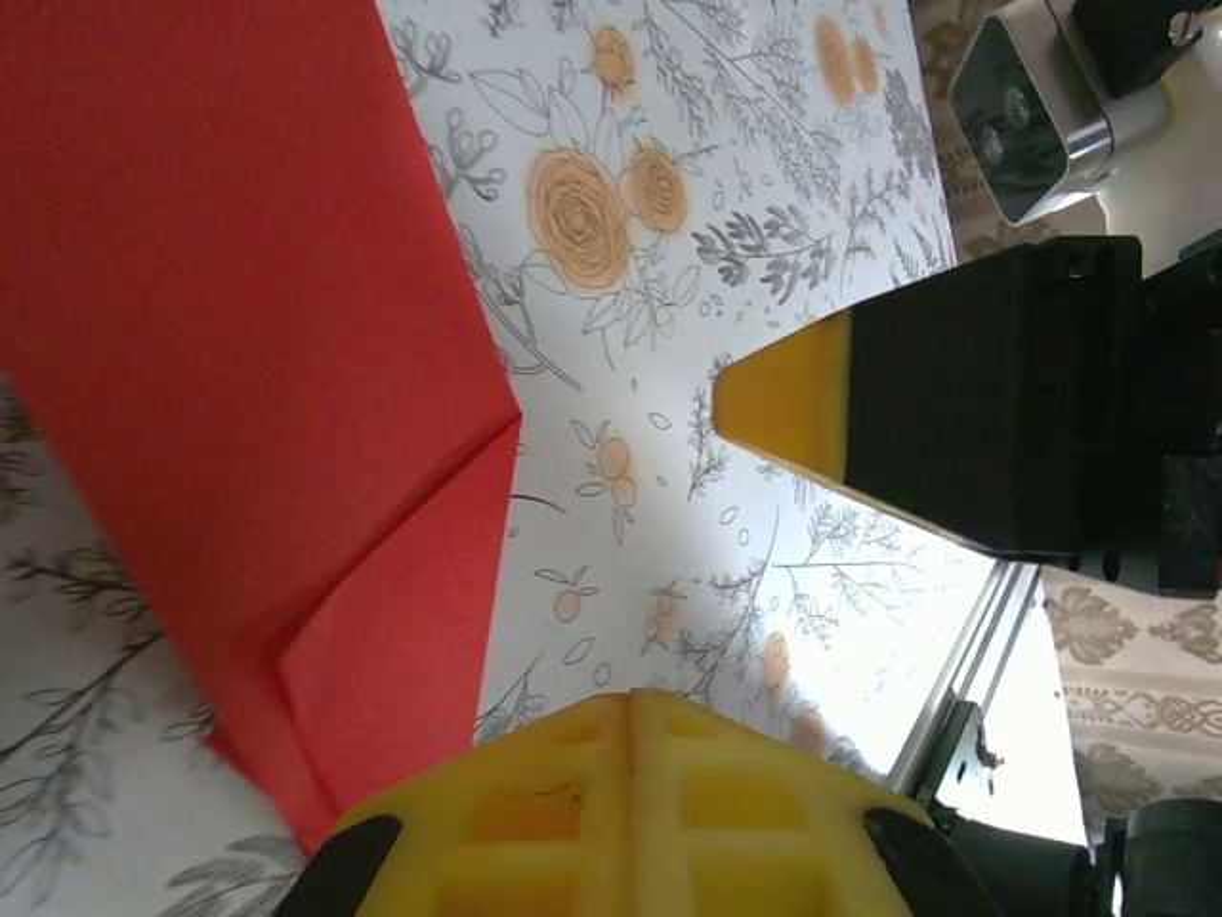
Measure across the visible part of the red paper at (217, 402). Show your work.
Physical size: about 8.3 cm
Edge pixels: (62, 458), (477, 310)
Apparent size = sqrt((477 - 62)^2 + (458 - 310)^2) = 441 px
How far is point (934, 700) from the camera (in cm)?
37.6
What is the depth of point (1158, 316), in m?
0.139
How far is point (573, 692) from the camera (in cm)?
18.7
